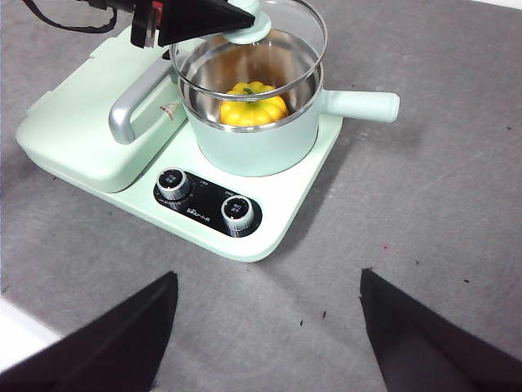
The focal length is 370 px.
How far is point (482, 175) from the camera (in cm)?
47.4
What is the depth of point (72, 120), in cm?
44.5
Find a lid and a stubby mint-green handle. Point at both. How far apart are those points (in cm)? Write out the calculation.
Lid: pixel (210, 63), depth ≈ 42.6 cm
Stubby mint-green handle: pixel (361, 105), depth ≈ 39.7 cm
Difference in the image plane ≈ 17.6 cm
Depth difference = 42.6 - 39.7 = 2.9 cm
Distance = √(difference in the image plane² + depth difference²) = √(17.6² + 2.9²) = 17.8 cm
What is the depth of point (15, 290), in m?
0.431
